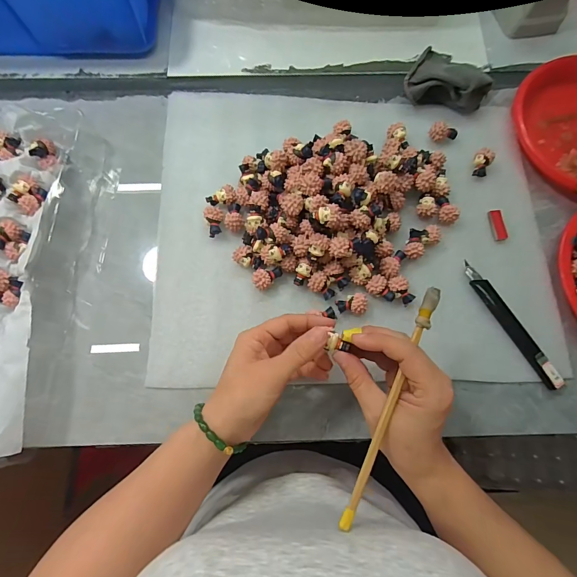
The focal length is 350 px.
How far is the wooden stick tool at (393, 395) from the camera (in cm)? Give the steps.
Edge pixels: (435, 288), (344, 532)
True size across the view ≈ 18.8 cm
Size in pixels = √((435 − 344)² + (532 − 288)²) = 260 px
Distance = focal length × true size / size in pixels = 350 × 18.8 / 260 = 25.3 cm
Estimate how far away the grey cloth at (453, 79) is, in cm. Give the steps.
Edge pixels: (409, 70), (482, 101)
True size across the view ≈ 8.9 cm
Size in pixels = √((482 − 409)² + (101 − 70)²) = 79 px
Distance = focal length × true size / size in pixels = 350 × 8.9 / 79 = 39.4 cm
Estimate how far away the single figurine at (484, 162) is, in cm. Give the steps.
Edge pixels: (488, 148), (474, 176)
True size across the view ≈ 3.4 cm
Size in pixels = √((488 − 474)² + (176 − 148)²) = 31 px
Distance = focal length × true size / size in pixels = 350 × 3.4 / 31 = 38.4 cm
